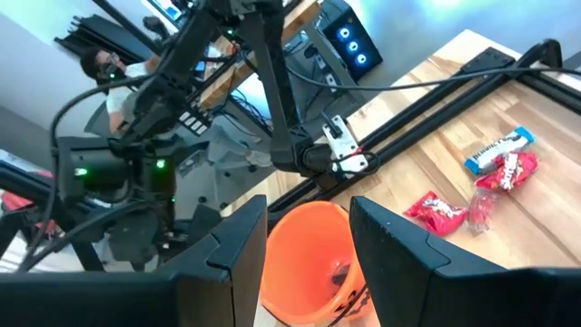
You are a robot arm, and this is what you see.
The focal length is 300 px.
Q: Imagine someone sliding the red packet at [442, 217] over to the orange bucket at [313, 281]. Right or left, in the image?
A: Left.
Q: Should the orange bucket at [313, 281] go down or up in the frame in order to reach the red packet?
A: Up.
